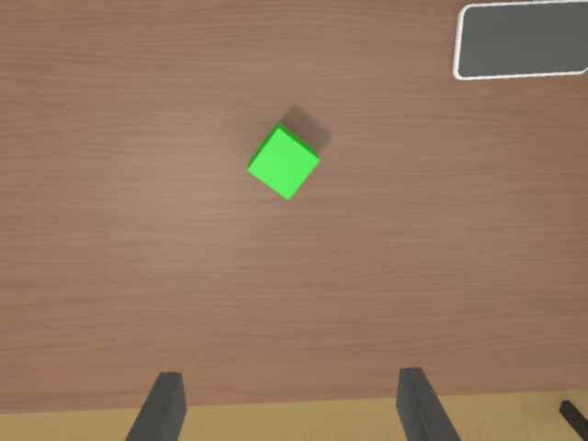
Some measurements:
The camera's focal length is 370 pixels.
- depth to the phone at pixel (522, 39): 14.8 inches.
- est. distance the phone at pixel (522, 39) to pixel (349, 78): 6.9 inches.
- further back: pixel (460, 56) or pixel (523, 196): Pixel (523, 196).
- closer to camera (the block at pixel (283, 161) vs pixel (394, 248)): The block at pixel (283, 161).
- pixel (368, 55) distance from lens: 15.0 inches.
